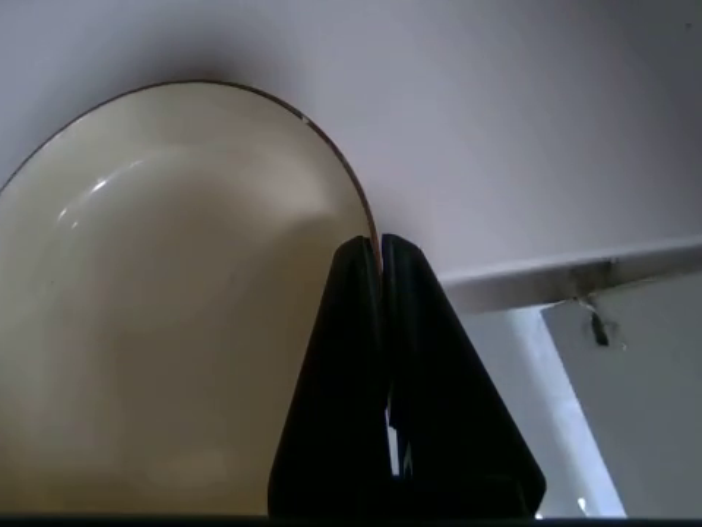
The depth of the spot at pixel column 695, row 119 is 190 millimeters.
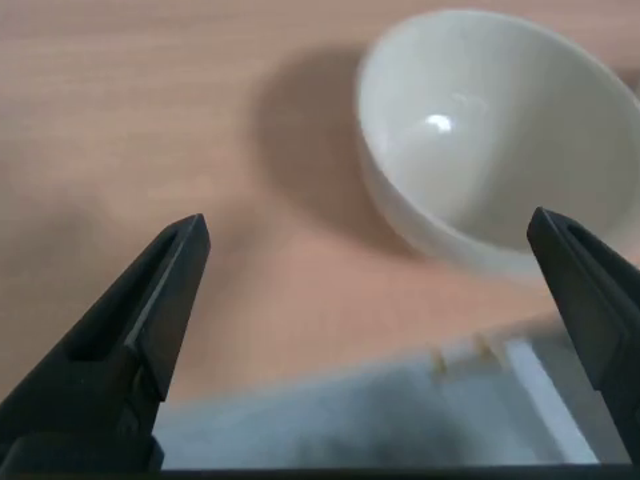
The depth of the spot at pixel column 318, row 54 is 268 millimeters.
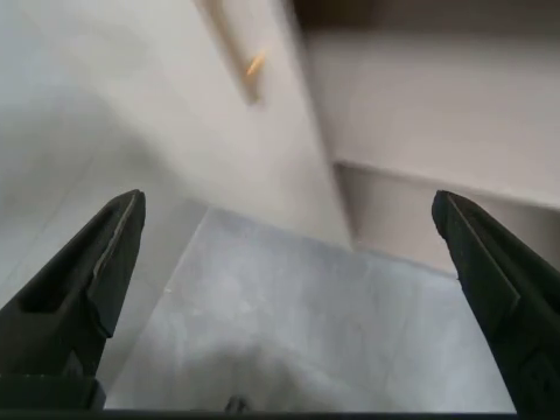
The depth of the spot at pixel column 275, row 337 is 829 millimeters.
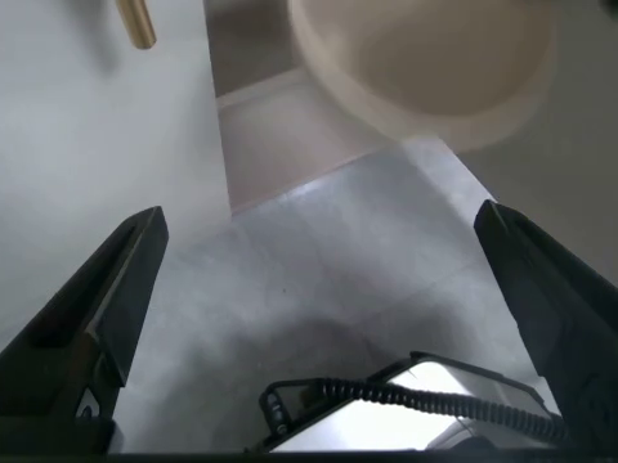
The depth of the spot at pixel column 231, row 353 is 674 millimeters.
